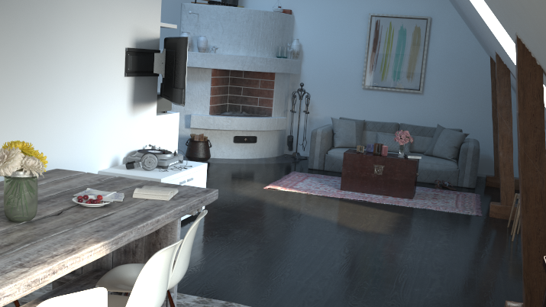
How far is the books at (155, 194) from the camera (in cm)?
385.5
